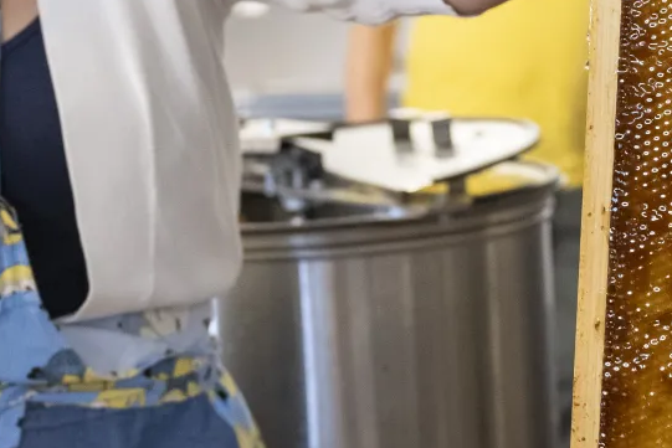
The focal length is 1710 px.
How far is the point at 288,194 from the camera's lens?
80.3 inches

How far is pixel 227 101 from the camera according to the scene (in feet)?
4.98

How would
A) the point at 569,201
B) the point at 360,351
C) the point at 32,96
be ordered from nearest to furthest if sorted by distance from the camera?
the point at 32,96
the point at 360,351
the point at 569,201

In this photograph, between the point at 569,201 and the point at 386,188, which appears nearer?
the point at 386,188

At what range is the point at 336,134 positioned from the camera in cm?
222

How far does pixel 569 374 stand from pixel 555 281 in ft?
0.77

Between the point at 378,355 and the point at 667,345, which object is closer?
the point at 667,345

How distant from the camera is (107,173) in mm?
1396

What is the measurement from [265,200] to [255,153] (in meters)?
0.06

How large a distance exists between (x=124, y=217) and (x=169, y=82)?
4.9 inches

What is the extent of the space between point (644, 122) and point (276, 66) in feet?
15.3

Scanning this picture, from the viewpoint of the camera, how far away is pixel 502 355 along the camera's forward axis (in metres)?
2.05

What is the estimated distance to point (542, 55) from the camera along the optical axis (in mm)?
3147

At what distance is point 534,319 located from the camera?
6.97ft

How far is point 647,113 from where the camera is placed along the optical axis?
40.7 inches

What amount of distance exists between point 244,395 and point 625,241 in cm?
104

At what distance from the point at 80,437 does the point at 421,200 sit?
2.24 feet

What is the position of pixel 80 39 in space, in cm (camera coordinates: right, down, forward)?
(-21, -15, 140)

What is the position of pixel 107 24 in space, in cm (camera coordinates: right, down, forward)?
(-19, -17, 141)

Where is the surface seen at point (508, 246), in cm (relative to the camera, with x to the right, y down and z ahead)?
(21, 3, 206)

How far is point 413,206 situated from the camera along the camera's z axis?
6.53 ft

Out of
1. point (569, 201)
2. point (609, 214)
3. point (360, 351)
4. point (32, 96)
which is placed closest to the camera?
point (609, 214)
